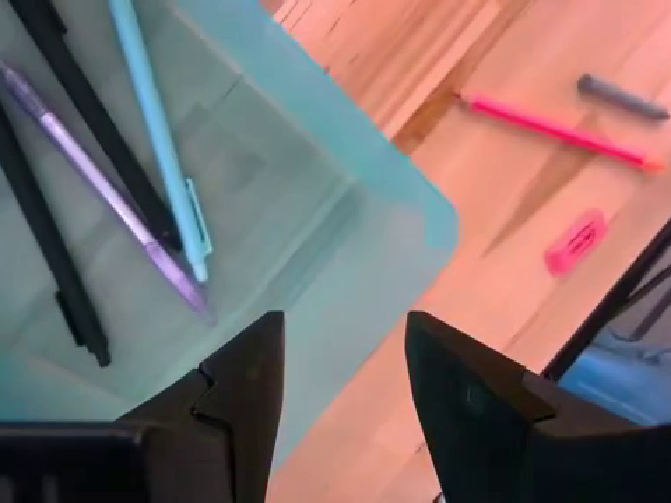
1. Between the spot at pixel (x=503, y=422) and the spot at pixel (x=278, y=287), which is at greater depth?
The spot at pixel (x=278, y=287).
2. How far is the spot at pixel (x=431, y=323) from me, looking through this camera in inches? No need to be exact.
4 in.
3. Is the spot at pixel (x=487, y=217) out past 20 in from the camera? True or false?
False.
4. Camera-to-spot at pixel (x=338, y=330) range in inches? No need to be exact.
11 in.
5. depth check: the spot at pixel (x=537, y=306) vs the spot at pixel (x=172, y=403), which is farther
The spot at pixel (x=537, y=306).
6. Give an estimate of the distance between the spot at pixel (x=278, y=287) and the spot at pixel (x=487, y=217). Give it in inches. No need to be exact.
6 in.
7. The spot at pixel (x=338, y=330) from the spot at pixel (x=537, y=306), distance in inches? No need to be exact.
6 in.
